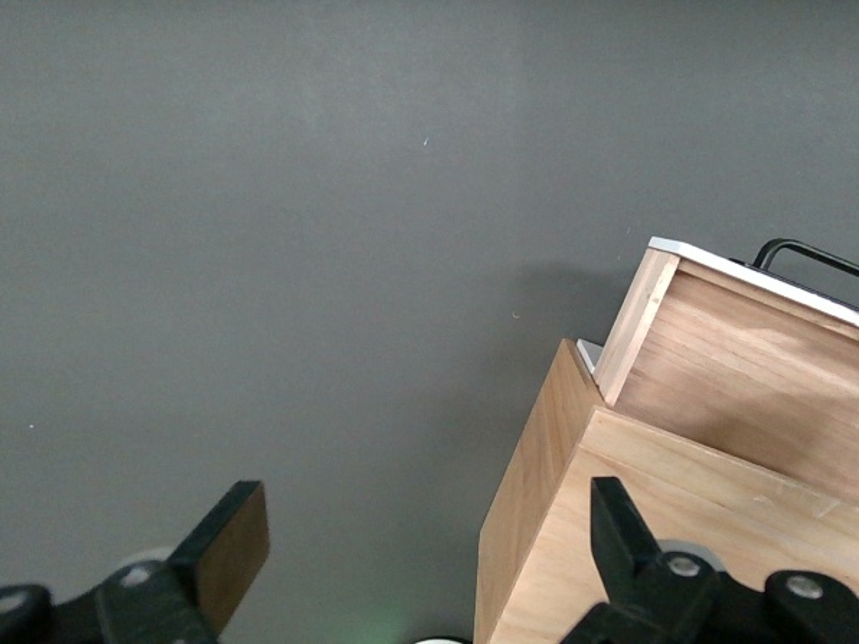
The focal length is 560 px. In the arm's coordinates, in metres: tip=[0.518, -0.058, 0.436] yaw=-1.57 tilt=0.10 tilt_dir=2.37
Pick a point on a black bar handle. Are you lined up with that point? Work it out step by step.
Black bar handle: pixel (783, 244)
Going straight down, the gripper lands at: (486, 295)
Gap right in the picture ≈ 0.236 m
Gap up in the picture ≈ 0.060 m
Picture right, in the arm's axes = (cos(yaw), sin(yaw)) = (cos(-1.57), sin(-1.57)) = (0.001, -1.000)
Picture up, in the arm's axes = (-sin(yaw), cos(yaw)) = (1.000, 0.001)
Move = gap right × picture right + gap up × picture up = 0.236 × (0.001, -1.000) + 0.060 × (1.000, 0.001) = (0.060, -0.236) m
Goal = tip + move = (0.518, -0.058) + (0.060, -0.236) = (0.578, -0.294) m
Length of the move = √(0.060² + (-0.236)²) = 0.244 m
Lined up (within 0.02 m)? 0.244 ≥ 0.02, so no
